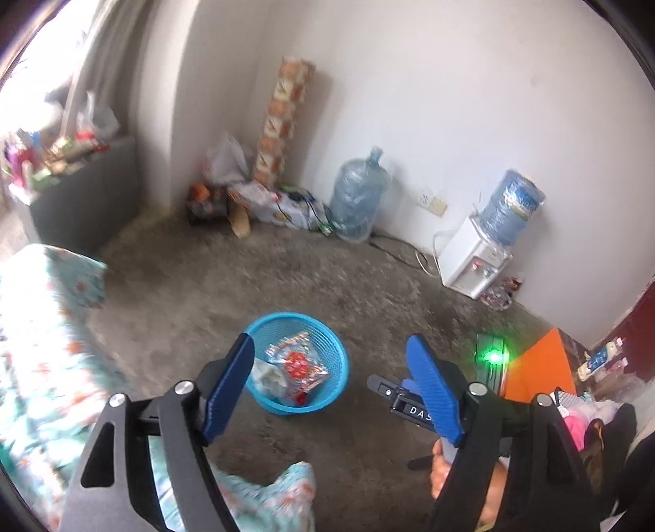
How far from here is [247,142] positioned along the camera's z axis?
1322 mm

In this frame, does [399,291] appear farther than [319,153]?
No

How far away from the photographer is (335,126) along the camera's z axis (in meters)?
1.174

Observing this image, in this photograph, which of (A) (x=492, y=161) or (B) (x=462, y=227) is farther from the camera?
(B) (x=462, y=227)

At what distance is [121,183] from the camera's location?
29.20 inches

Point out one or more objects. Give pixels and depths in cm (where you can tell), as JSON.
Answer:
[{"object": "blue mesh basket", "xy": [336, 352]}, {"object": "floral cloth", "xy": [45, 327]}, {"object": "bottle", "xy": [511, 210], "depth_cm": 96.4}, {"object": "water jug", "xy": [358, 197]}, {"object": "orange box", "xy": [540, 368]}, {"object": "crumpled white tissue", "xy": [266, 375], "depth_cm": 57.5}]

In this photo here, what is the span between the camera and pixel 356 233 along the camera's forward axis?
129.8 cm

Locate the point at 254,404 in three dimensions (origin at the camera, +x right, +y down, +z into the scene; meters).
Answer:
(-0.206, 0.362, 0.623)

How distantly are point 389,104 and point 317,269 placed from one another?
0.921m

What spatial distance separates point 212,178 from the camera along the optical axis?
1.099 metres

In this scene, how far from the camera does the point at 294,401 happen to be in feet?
1.957

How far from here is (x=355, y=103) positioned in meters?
1.075

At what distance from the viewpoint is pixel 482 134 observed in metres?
0.982

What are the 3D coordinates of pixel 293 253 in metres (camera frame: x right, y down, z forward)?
(-0.151, -0.096, 1.103)

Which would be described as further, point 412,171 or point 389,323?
point 412,171

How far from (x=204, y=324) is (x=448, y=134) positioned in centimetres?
139.4

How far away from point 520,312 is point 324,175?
1671 mm

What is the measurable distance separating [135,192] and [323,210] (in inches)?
37.82
